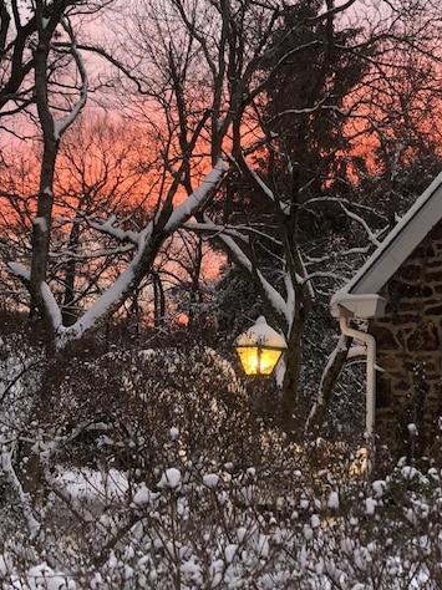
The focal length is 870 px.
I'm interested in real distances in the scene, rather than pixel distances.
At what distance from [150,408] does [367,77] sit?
8.83 meters

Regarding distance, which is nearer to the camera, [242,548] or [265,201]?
[242,548]

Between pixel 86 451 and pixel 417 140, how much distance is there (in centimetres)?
895

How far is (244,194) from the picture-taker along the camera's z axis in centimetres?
1821

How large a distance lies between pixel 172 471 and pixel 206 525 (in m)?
0.92

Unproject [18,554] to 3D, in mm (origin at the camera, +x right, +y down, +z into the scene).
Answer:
(-879, 1127, 3790)

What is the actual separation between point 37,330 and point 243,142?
647 cm

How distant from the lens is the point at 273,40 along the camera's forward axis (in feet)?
48.1

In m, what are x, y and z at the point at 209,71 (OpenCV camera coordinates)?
(-0.19, -3.82, 14.92)

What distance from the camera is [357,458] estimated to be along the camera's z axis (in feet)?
24.2

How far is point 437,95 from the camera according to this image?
15.0 m

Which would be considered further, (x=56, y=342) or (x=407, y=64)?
(x=407, y=64)

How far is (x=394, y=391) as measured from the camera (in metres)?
10.2

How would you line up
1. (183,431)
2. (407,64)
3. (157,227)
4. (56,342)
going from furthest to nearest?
(407,64) → (157,227) → (56,342) → (183,431)

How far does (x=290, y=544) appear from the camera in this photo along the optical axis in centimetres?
414

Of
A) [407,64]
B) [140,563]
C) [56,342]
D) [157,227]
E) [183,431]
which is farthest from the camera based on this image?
[407,64]

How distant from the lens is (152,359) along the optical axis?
10492 mm

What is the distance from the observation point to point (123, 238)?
13114 millimetres

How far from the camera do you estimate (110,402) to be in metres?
9.25

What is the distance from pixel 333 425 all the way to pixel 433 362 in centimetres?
209

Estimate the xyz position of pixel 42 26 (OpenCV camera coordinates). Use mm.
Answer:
(-2624, -3961, 12974)

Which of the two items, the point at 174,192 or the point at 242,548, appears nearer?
the point at 242,548

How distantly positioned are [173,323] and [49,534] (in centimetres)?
1409
